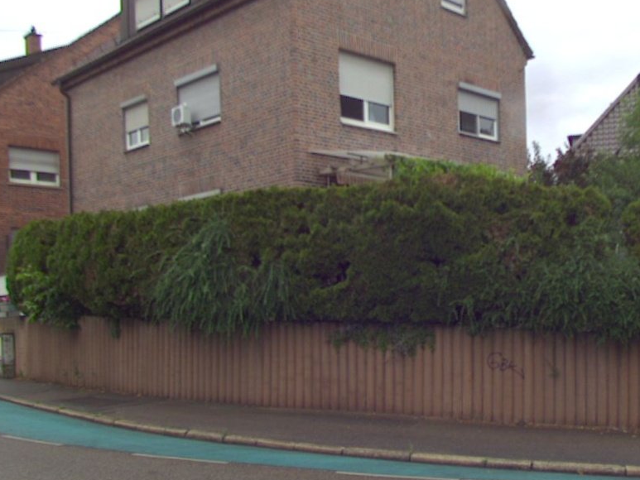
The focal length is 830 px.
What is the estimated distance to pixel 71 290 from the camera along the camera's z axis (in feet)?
61.0

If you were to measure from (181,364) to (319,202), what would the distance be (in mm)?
4499

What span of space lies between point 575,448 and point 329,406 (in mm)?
5095

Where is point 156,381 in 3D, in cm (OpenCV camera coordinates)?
(-335, 285, 1719)

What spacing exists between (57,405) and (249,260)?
16.7 feet

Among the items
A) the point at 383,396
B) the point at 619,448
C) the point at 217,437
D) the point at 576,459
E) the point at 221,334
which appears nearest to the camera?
the point at 576,459

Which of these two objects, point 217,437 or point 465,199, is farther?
point 465,199

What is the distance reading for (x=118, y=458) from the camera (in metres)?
10.7

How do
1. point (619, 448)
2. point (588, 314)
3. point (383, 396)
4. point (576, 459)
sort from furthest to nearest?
point (383, 396) > point (588, 314) > point (619, 448) > point (576, 459)

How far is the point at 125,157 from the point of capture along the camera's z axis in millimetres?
23209

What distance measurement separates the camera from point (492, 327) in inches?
547

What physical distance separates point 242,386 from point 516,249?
19.1 ft

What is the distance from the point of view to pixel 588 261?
13162mm

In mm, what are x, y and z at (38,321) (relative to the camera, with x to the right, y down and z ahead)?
(-6689, 1934, 20337)

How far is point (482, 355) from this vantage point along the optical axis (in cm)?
1393

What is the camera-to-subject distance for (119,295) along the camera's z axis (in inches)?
684

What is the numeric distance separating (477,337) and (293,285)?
133 inches

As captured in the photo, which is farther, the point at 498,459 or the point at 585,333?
the point at 585,333

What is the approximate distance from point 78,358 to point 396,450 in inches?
420

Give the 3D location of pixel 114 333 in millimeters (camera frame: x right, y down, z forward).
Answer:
(-4388, 1968, 18165)

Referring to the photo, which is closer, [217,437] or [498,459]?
[498,459]

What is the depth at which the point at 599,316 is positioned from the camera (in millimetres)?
13137

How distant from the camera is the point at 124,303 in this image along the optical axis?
17290 mm
